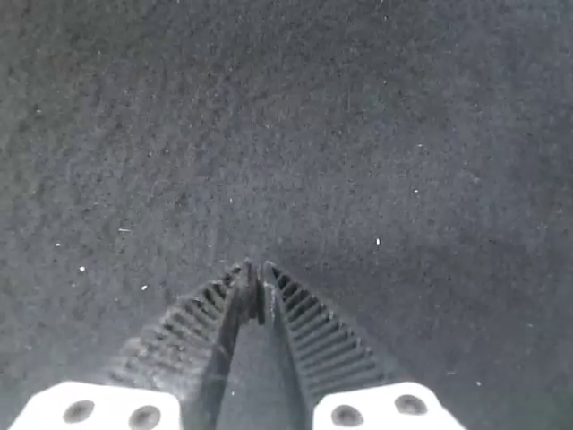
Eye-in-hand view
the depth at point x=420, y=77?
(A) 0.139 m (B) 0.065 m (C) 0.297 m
(A)
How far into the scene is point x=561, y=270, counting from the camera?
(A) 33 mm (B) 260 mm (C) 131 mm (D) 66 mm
(C)
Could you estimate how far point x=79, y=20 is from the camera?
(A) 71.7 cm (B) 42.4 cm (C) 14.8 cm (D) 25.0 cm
(C)
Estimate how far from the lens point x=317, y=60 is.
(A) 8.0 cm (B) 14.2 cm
(B)
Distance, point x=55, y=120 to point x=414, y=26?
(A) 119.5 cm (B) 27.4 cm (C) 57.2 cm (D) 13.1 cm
(D)
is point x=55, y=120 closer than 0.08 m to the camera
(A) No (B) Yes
(A)
